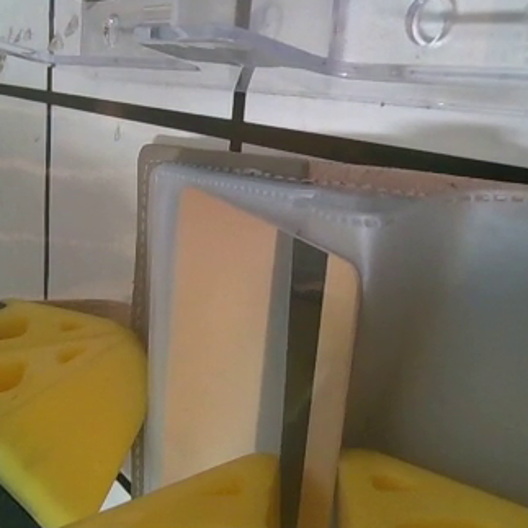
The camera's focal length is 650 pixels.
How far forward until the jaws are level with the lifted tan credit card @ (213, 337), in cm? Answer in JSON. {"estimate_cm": 2.5}
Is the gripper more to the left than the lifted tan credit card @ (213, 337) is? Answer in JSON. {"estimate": false}
